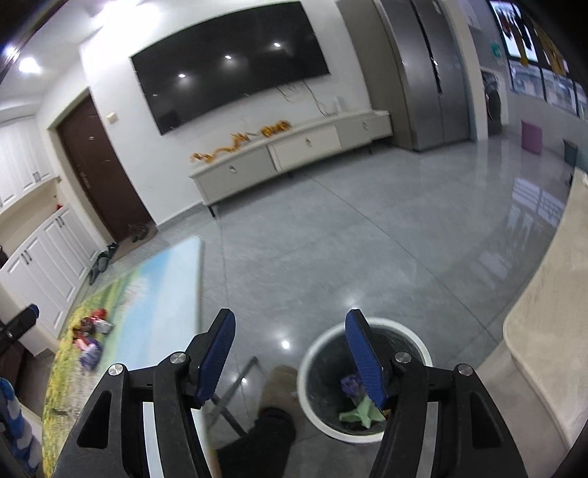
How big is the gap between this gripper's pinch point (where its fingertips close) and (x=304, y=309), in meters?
0.742

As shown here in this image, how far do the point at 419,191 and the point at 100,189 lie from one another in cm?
332.1

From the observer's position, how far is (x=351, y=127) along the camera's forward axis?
1.697m

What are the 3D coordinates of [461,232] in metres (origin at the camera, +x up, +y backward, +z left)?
(0.113, -0.864, -0.831)

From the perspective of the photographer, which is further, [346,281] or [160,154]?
[160,154]

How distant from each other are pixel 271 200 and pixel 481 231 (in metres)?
1.423

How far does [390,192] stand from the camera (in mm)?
1298

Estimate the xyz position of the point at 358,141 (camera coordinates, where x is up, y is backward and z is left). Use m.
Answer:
(1.034, -1.790, -0.613)

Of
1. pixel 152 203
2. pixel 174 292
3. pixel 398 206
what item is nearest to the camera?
pixel 174 292

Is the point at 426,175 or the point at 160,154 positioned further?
the point at 160,154

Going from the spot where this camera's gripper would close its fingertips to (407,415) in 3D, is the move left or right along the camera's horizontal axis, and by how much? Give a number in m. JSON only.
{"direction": "right", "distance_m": 0.034}

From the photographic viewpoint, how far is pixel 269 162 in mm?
1699

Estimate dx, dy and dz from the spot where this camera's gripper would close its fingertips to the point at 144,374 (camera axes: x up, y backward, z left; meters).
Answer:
(-0.010, 0.063, 0.058)

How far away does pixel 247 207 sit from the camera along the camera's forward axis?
1726mm

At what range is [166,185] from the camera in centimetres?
180.3

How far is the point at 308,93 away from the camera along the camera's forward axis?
1681 millimetres

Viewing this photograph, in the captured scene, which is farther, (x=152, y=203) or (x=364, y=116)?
(x=152, y=203)

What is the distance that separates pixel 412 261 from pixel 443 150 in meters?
1.590

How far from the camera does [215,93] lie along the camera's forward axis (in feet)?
4.661

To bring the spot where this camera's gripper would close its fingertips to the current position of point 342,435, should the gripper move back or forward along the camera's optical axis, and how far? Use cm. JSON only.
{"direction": "forward", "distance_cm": 14.5}

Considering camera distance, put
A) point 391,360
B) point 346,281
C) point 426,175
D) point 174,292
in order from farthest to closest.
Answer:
point 426,175, point 346,281, point 174,292, point 391,360

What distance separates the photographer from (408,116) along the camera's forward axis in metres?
1.493

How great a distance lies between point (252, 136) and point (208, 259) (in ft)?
3.705

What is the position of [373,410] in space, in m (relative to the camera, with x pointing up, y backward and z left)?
(-0.348, -0.400, -0.187)

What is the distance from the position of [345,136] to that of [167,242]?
1.807m

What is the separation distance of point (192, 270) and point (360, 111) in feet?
7.125

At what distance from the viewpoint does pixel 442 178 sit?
1.257 meters
